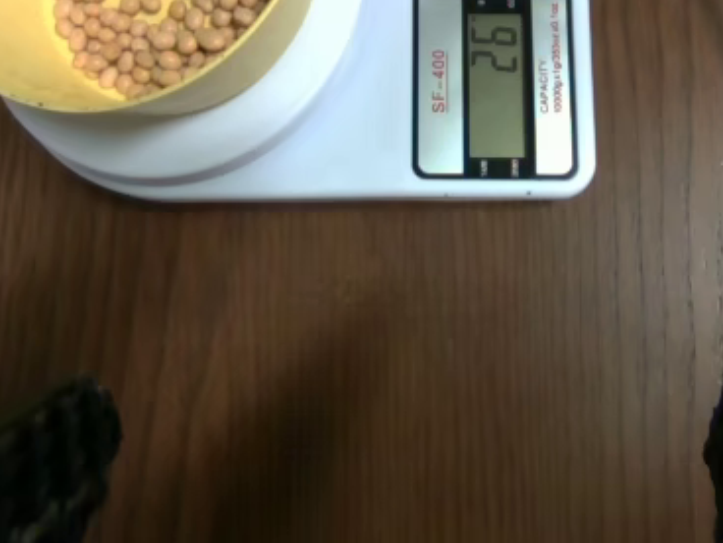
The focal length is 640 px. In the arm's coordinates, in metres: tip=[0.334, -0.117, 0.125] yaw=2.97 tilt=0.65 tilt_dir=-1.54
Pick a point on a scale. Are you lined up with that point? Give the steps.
Scale: pixel (419, 101)
Going straight down, the gripper lands at: (470, 353)
Error right in the image: about -0.016 m
Error up in the image: about 0.085 m
Image right, in the arm's axes = (cos(yaw), sin(yaw)) = (cos(2.97), sin(2.97)) = (-0.985, 0.171)
Image up, in the arm's axes = (-sin(yaw), cos(yaw)) = (-0.171, -0.985)
Move = error right * image right + error up * image up = -0.016 * (-0.985, 0.171) + 0.085 * (-0.171, -0.985) = (0.001, -0.086) m
Target = tip + move = (0.334, -0.117) + (0.001, -0.086) = (0.335, -0.203) m
Distance to move = sqrt(0.001^2 + (-0.086)^2) = 0.086 m
Lined up (within 0.02 m)? 0.086 >= 0.02, so no
